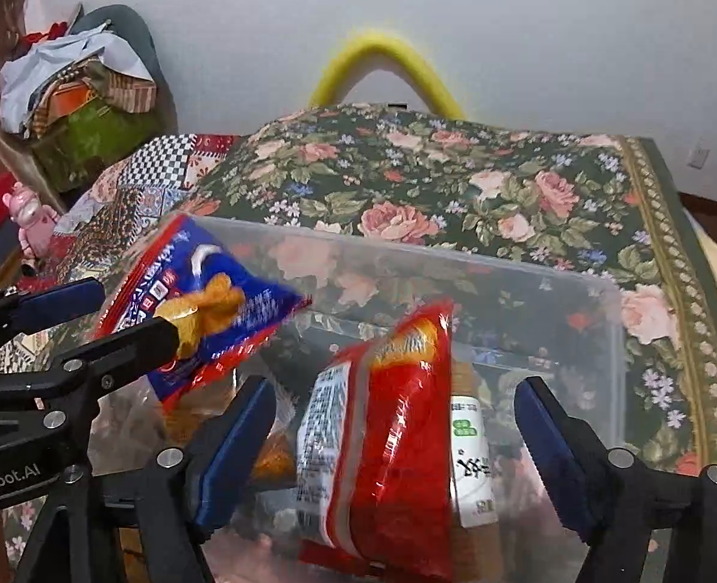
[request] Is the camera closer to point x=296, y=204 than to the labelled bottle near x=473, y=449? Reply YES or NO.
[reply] NO.
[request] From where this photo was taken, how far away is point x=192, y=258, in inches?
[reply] Point x=192, y=258 sits about 6.6 in away.
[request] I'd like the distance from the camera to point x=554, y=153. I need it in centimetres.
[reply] The camera is 37.3 cm from point x=554, y=153.
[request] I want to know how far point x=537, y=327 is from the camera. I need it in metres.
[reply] About 0.179 m.
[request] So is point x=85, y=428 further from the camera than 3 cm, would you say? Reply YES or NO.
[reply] YES.
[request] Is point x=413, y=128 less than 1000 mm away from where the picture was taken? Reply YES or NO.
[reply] YES.
